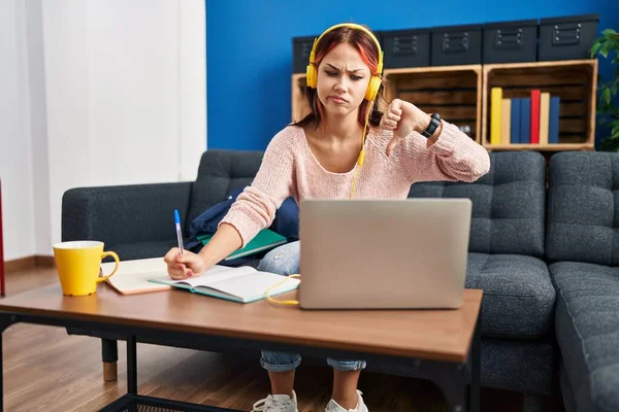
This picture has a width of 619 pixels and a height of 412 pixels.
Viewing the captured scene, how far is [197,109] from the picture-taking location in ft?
13.3

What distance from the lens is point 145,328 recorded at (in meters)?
0.83

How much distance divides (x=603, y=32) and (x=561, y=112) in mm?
615

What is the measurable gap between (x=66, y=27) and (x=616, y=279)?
131 inches

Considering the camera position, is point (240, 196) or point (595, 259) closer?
point (240, 196)

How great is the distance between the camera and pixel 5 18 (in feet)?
11.4

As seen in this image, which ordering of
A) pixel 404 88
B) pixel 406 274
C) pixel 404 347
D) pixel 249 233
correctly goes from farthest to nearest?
pixel 404 88 > pixel 249 233 > pixel 406 274 > pixel 404 347

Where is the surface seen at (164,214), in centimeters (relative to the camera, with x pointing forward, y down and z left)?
(236, 3, 57)

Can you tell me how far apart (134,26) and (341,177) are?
9.97ft

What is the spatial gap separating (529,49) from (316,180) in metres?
2.21

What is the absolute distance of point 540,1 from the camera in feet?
11.0

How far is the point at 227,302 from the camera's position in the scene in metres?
0.93

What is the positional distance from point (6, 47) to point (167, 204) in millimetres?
1875

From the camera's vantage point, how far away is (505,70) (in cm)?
327

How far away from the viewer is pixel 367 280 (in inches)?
33.9

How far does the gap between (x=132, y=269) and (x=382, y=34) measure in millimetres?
2544

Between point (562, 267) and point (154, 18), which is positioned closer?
point (562, 267)

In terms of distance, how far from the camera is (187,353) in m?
2.17

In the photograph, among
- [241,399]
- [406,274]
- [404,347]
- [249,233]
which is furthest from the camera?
[241,399]

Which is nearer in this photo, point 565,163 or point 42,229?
point 565,163

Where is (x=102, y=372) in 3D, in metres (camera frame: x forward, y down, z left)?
(1.96, 0.54, 0.67)

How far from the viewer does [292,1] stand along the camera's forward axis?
3.82m

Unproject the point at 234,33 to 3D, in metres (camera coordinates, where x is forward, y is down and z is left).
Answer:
(4.00, -1.14, 0.50)
